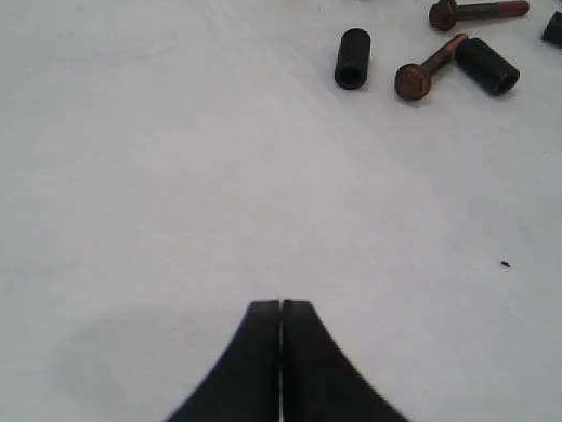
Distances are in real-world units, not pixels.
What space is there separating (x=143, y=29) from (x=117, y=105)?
4.8 centimetres

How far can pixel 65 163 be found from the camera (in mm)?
200

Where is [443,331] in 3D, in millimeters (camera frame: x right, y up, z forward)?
(73, -54, 245)

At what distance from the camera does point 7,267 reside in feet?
0.563

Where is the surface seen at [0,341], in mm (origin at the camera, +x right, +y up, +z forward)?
(-85, -39, 163)

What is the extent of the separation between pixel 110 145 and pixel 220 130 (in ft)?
0.246

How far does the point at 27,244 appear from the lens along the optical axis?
0.180 meters

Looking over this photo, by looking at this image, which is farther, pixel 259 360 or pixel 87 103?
pixel 87 103

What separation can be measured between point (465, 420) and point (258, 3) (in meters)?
0.270

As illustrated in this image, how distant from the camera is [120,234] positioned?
21.2 cm

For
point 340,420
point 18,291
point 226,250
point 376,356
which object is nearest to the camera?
point 340,420

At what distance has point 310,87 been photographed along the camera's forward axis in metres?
0.322

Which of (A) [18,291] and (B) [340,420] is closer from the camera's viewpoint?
(B) [340,420]

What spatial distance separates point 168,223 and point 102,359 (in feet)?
0.220

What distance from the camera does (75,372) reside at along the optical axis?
178 mm

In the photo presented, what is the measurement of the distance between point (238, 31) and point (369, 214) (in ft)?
0.464

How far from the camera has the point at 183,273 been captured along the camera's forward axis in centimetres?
23.2

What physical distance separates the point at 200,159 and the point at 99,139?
0.059m

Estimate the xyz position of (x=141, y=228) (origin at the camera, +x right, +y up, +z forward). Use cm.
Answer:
(-5.8, -0.7, 22.1)

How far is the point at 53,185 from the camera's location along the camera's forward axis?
0.633 feet

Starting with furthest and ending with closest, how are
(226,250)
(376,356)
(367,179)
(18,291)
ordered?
(367,179), (226,250), (376,356), (18,291)

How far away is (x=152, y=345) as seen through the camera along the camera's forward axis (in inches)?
8.13

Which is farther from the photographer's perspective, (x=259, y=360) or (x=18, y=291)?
(x=18, y=291)
